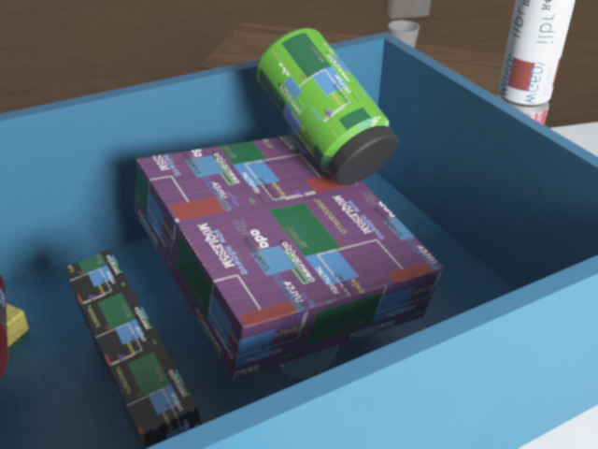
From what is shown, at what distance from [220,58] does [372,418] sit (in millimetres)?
1535

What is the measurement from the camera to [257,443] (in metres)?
0.370

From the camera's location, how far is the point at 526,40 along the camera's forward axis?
0.683 metres

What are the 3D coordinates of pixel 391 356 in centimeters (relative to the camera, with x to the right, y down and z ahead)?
(5.2, 7.4, 39.9)

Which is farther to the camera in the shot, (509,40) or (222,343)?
(509,40)

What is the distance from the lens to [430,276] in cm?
56.9

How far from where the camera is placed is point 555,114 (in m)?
2.620

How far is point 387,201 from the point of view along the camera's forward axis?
81.4 cm

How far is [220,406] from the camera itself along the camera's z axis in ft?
1.891

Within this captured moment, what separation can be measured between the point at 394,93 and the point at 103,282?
39.3 cm

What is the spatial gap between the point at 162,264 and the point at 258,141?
16.3cm

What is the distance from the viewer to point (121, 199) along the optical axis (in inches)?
28.01

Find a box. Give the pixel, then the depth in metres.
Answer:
(279,251), 0.552 metres

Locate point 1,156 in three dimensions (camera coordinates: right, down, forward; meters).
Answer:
(-0.262, -0.060, 0.625)

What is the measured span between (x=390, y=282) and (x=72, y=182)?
0.323 meters

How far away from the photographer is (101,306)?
0.532m

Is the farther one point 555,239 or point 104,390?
point 555,239

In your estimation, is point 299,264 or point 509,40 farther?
point 509,40
